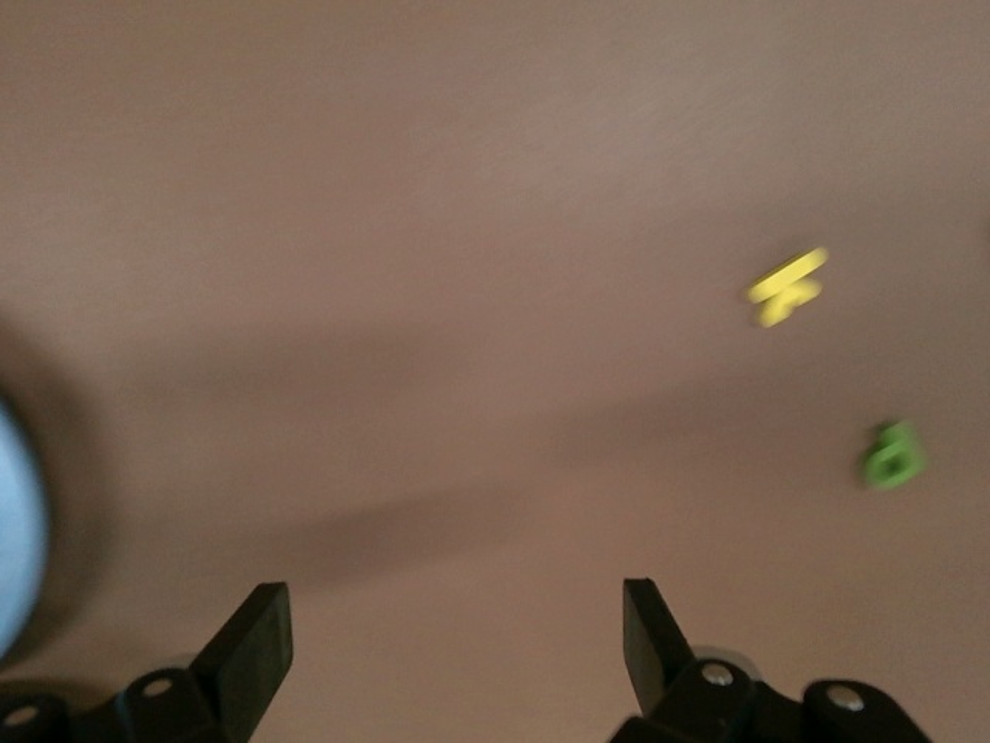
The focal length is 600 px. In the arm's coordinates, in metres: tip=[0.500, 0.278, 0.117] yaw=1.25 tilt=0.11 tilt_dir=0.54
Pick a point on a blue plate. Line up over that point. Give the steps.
Blue plate: at (22, 488)
Where the gripper would land: (450, 451)
Offset right in the picture ≈ -0.179 m
Offset up in the picture ≈ -0.003 m
Picture right, in the arm's axes = (cos(yaw), sin(yaw)) = (cos(1.25), sin(1.25)) = (0.315, 0.949)
Picture up, in the arm's axes = (-sin(yaw), cos(yaw)) = (-0.949, 0.315)
Move = offset right × picture right + offset up × picture up = -0.179 × (0.315, 0.949) + (-0.003) × (-0.949, 0.315) = (-0.054, -0.171) m
New position = tip + move = (0.500, 0.278) + (-0.054, -0.171) = (0.446, 0.107) m
Length of the move = √((-0.054)² + (-0.171)²) = 0.179 m
Lined up already (within 0.02 m)? 0.179 ≥ 0.02, so no
